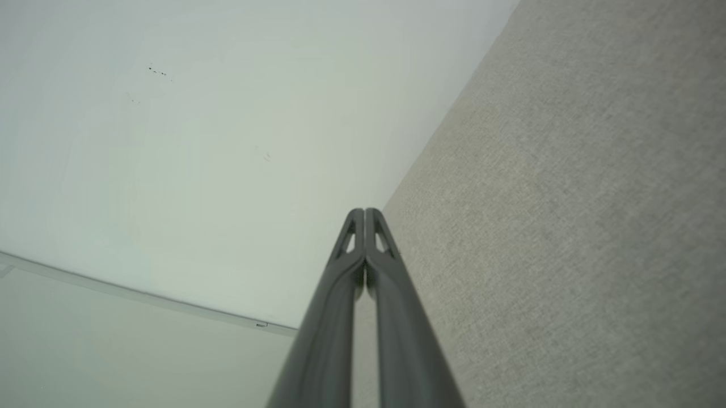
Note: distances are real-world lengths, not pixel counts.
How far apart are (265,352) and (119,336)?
1.450 feet

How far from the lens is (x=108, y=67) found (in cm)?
54.8

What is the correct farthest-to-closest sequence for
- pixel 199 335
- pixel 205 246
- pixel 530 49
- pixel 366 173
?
pixel 199 335 > pixel 205 246 > pixel 366 173 > pixel 530 49

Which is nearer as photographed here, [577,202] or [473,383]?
[577,202]

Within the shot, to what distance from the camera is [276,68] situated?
547 millimetres

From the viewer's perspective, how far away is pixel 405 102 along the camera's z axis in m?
0.573

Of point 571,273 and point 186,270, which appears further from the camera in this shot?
point 186,270

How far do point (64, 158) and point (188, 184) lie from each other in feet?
1.021

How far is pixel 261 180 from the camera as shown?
68.4 cm

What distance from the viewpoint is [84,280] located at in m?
0.848

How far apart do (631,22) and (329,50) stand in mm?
460

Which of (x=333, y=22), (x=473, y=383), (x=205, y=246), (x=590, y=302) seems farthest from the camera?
(x=205, y=246)

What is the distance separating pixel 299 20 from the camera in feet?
1.649

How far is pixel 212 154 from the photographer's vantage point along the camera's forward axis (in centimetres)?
65.2

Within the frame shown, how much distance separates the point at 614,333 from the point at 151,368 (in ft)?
3.596

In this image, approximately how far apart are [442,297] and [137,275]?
1017 mm

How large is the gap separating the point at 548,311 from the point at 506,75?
0.766 feet

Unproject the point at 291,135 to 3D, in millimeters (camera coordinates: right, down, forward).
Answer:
(-154, -146, 620)

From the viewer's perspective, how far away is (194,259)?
0.835 m

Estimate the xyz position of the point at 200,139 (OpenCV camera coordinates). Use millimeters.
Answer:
(-368, -140, 632)

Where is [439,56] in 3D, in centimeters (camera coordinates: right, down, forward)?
(14.8, -27.5, 52.7)

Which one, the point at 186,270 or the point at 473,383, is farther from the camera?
the point at 186,270

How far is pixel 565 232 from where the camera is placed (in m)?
0.168
